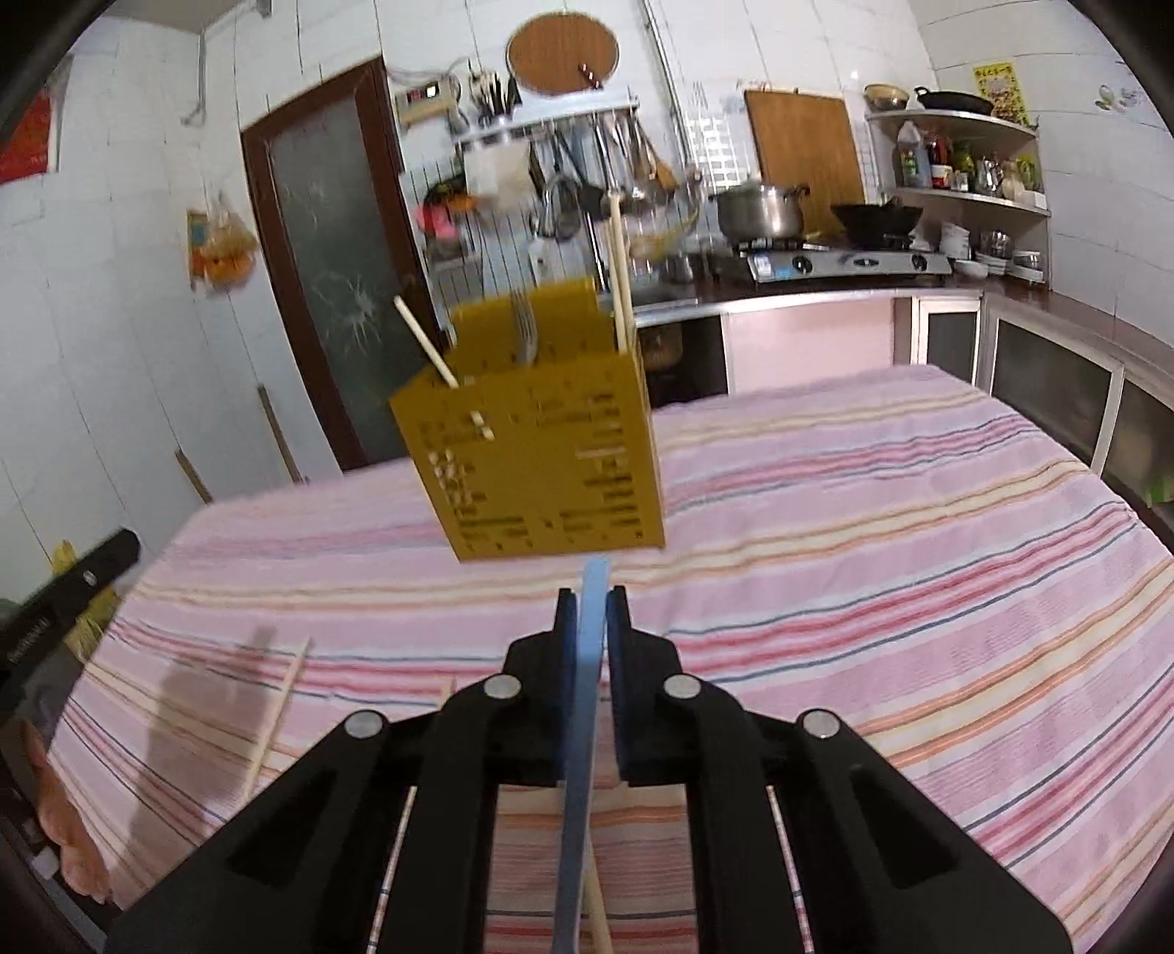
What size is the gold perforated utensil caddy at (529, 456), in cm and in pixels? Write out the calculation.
Physical size ≈ 17.8 cm
Opposite edges: (500, 299), (547, 554)
Apparent size = √((547 - 500)² + (554 - 299)²) = 259 px
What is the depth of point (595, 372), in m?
0.234
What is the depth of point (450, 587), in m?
0.290
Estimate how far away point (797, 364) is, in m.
1.051
